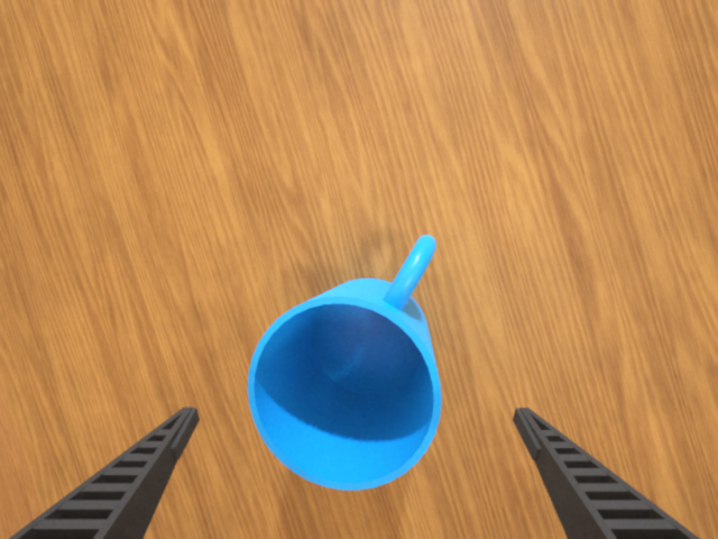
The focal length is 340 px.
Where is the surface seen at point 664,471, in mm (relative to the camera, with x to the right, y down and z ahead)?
(190, 125, 211)

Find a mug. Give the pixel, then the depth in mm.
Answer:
(350, 381), 234 mm

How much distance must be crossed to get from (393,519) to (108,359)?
0.248 meters

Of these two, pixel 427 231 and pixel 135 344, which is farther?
pixel 135 344

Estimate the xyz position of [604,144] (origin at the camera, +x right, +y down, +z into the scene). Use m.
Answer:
(0.149, -0.076, 0.206)

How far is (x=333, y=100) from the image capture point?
23.0cm

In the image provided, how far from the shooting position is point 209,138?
0.804 feet

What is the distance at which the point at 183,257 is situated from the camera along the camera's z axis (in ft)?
0.831

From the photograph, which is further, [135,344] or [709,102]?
[135,344]

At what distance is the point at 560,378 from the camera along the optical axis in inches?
8.55

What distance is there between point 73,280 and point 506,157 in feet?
1.098

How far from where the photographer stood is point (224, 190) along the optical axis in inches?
9.66

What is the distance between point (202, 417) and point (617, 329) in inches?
11.56

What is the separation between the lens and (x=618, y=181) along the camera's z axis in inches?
8.11

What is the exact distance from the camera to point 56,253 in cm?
27.0

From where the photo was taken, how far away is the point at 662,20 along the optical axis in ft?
0.649

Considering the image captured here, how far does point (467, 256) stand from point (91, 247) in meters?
0.284

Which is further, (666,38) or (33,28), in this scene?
(33,28)
